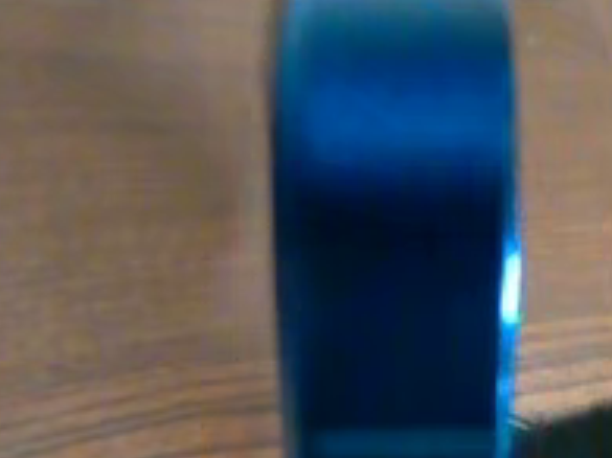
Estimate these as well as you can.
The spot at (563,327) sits 0.410 metres from the camera.
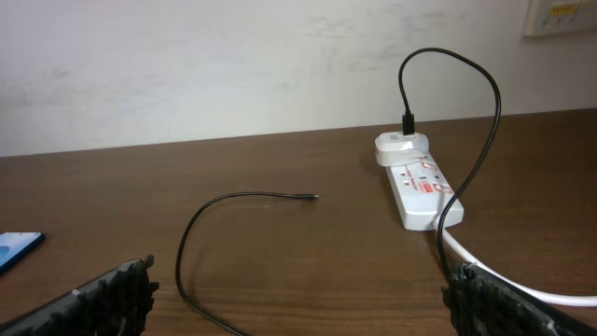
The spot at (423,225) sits 0.337 metres from the camera.
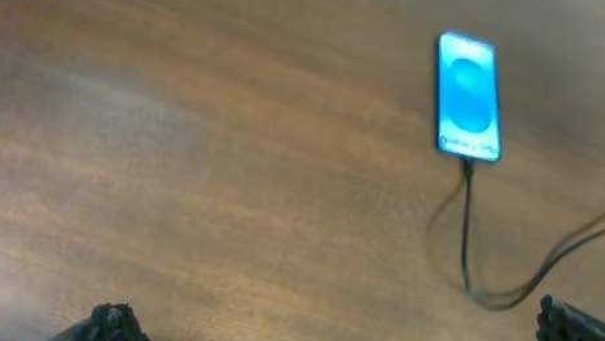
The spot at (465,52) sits 0.492 metres from the camera.
